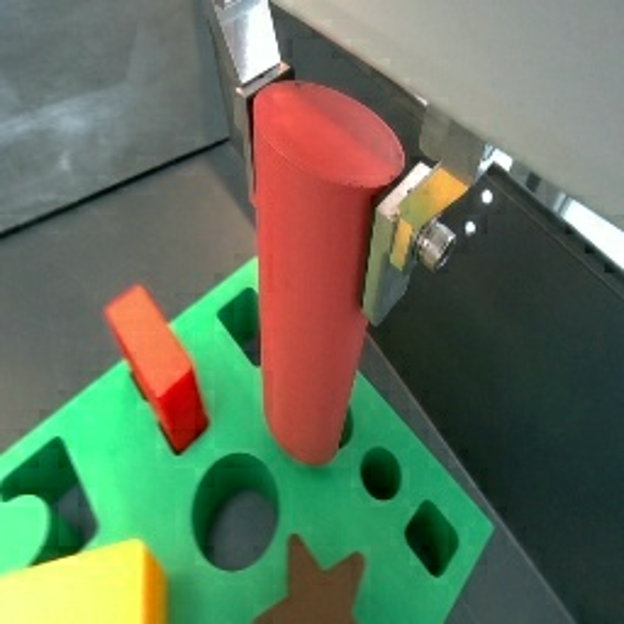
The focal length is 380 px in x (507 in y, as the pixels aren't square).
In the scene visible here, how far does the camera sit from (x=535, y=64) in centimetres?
6.1

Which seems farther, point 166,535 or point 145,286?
point 145,286

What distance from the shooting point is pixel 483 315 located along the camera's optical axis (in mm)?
266

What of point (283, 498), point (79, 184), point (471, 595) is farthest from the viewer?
point (79, 184)

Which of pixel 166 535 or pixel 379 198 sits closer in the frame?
pixel 379 198

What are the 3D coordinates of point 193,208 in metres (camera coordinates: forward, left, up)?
(0.425, 0.124, 0.087)

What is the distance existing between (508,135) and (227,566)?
0.257 meters

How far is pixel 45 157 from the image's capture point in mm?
406

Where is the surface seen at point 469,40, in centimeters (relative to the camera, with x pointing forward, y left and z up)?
(6.6, -2.9, 3.6)

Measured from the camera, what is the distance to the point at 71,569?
0.163 meters

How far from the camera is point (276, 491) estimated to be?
0.784 feet

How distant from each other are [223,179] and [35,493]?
0.302 m

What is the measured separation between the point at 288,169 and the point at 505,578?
26.4cm

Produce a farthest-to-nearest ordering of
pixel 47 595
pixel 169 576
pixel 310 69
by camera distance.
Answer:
pixel 310 69 > pixel 169 576 > pixel 47 595

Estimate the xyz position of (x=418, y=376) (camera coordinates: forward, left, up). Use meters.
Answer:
(0.318, -0.095, -0.041)

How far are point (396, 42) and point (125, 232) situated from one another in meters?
0.390

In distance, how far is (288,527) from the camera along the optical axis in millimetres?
223

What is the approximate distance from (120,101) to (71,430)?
0.312m

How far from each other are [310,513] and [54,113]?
41.6 cm

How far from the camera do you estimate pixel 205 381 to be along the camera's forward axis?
0.878ft

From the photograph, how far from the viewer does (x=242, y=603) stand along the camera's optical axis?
203 millimetres

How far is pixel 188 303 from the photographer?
0.362 meters

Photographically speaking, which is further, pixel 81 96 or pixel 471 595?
pixel 81 96
